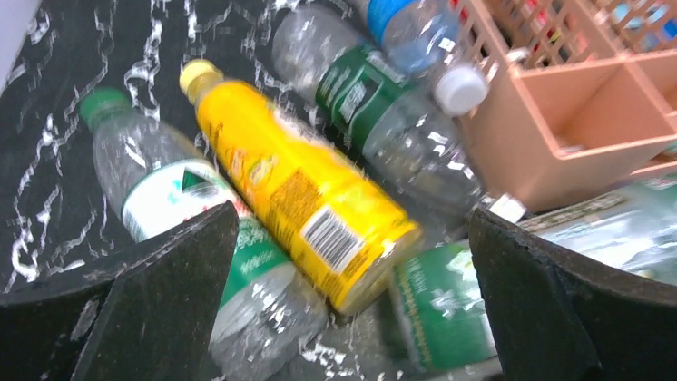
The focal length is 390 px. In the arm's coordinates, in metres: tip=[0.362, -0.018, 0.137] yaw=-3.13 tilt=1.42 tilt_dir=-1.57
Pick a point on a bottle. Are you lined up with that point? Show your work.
Bottle: at (342, 229)
Where the gripper would land, going straight down: (345, 264)
Error right in the picture ≈ -0.002 m
Error up in the picture ≈ 0.019 m
Picture right, in the arm's axes = (cos(yaw), sin(yaw)) = (cos(-3.13), sin(-3.13)) = (-1.000, -0.012)
Picture up, in the arm's axes = (-sin(yaw), cos(yaw)) = (0.012, -1.000)
Move = error right × picture right + error up × picture up = -0.002 × (-1.000, -0.012) + 0.019 × (0.012, -1.000) = (0.002, -0.019) m
Target = tip + move = (0.362, -0.018) + (0.002, -0.019) = (0.364, -0.037) m
Length of the move = √(0.002² + (-0.019)²) = 0.019 m
Lined up (within 0.02 m)? 0.019 < 0.02, so yes
